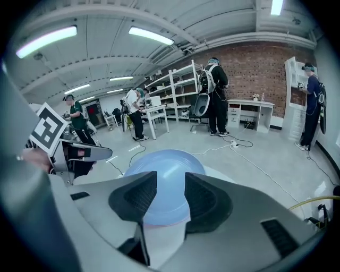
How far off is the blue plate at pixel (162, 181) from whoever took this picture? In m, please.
Roughly 0.235 metres.
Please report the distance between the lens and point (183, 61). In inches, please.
It's 98.5 inches away.
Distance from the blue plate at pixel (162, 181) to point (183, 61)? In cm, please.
That's roughly 371.2 centimetres.
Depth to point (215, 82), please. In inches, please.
Roughly 46.2 inches from the viewpoint.
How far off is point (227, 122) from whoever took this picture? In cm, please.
Close to 196.4 centimetres.
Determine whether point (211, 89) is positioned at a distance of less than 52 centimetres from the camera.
No
